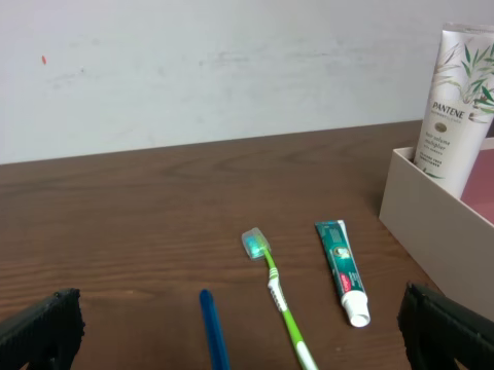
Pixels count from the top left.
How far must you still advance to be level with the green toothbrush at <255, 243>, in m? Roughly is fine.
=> I'd say 0.23 meters.
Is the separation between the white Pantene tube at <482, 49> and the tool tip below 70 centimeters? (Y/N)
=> Y.
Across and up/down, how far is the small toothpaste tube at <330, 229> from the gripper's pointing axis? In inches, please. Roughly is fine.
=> Move the gripper 4 inches right and 5 inches down.
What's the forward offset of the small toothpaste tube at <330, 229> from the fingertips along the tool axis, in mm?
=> Estimated 238 millimeters.
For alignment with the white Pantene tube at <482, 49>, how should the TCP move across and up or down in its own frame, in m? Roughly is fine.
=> The alignment correction needed for the white Pantene tube at <482, 49> in the gripper frame is 0.19 meters right and 0.05 meters up.
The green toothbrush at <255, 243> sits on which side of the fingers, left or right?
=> right
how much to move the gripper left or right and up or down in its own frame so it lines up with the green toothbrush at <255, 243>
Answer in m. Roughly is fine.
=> In the tool frame, pointing the fingers straight at the green toothbrush at <255, 243> calls for a shift of 0.02 meters right and 0.14 meters down.
